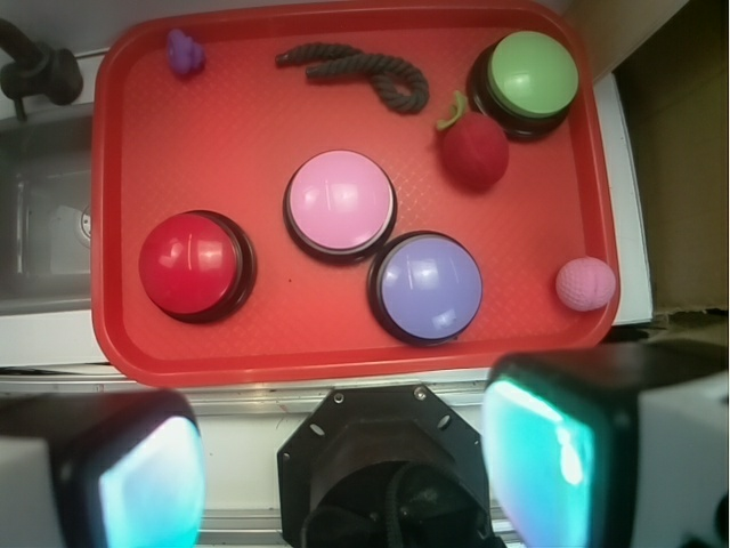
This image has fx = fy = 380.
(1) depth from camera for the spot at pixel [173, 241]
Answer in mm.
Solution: 260
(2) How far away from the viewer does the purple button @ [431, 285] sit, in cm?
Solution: 26.2
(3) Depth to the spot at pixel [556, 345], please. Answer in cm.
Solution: 28.3
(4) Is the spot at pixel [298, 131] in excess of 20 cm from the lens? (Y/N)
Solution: Y
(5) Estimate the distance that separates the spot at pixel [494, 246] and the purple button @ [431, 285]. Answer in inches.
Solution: 2.9
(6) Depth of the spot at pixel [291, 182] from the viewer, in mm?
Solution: 270
